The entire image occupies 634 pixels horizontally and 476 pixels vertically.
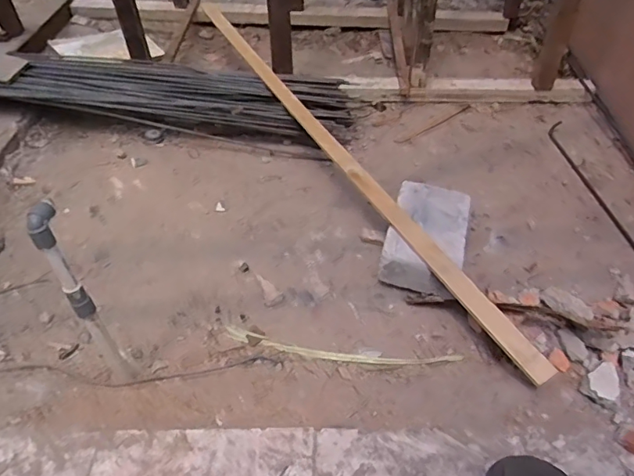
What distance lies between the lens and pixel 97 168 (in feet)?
5.336

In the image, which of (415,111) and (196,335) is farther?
(415,111)

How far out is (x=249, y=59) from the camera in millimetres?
1735

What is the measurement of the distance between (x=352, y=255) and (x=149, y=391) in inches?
22.82

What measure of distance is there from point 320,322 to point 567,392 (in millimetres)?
556

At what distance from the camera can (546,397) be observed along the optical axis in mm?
950

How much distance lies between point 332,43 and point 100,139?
40.89 inches

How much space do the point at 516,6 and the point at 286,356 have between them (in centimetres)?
194.0

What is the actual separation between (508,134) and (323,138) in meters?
0.702

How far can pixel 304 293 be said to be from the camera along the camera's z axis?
125.6 cm

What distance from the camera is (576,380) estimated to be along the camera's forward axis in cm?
98.1

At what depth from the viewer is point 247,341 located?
45.66 inches

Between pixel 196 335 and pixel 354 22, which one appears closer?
pixel 196 335

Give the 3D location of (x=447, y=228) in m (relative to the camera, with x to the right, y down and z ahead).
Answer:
(0.334, -0.025, 1.242)

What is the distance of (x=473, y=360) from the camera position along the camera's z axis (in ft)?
3.485

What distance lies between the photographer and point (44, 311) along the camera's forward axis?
125.2 centimetres

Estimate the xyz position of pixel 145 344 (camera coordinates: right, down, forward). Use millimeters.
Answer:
(-390, 243, 1174)

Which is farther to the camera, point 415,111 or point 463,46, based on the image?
point 463,46

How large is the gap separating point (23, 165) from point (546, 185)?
64.06 inches

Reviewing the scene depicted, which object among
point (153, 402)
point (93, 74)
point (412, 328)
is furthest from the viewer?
point (93, 74)

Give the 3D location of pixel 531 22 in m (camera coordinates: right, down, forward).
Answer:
(0.987, -0.992, 2.210)

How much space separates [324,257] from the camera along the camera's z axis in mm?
1334

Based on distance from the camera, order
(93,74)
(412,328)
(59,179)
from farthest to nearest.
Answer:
(93,74), (59,179), (412,328)
